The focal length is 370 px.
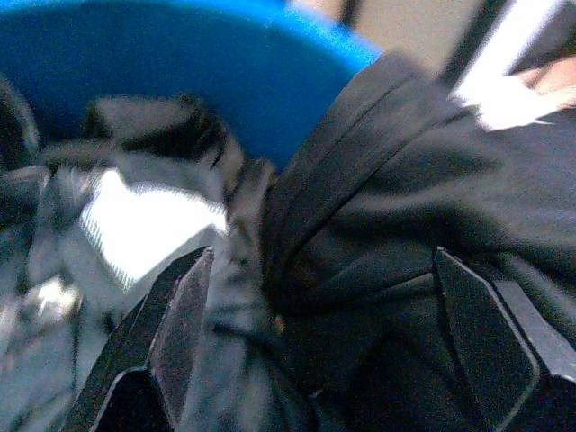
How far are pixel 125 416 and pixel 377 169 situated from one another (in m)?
0.106

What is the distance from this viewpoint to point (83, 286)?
0.551ft

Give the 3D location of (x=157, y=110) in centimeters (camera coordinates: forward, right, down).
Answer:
(22.0, -7.9, -6.1)

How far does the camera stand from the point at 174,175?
212 millimetres

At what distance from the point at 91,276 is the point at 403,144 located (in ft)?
0.488

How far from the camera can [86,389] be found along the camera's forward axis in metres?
0.066

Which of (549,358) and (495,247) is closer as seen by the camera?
(549,358)

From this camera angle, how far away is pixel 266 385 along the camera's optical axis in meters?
0.169

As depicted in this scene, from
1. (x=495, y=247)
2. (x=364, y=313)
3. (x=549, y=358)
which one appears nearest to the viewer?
(x=549, y=358)

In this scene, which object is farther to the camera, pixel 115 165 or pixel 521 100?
pixel 521 100

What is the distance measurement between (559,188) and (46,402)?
20.1 centimetres

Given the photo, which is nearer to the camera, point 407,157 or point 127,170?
point 407,157

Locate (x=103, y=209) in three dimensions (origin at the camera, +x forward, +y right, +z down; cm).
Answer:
(18.3, -9.3, -0.1)

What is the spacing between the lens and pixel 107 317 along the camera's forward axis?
0.538 ft

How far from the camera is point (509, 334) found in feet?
0.244

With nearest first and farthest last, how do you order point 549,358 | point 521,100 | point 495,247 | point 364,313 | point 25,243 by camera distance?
point 549,358, point 495,247, point 364,313, point 25,243, point 521,100

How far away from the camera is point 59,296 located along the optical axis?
16.8 cm

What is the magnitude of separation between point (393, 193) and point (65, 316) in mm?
153

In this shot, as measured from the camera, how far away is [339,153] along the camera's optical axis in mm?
152

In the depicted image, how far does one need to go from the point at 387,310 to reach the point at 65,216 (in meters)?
0.156

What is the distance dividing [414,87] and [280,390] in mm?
145

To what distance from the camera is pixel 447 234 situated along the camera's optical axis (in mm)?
113

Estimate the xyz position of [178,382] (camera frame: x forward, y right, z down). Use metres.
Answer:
(0.078, -0.023, 0.037)
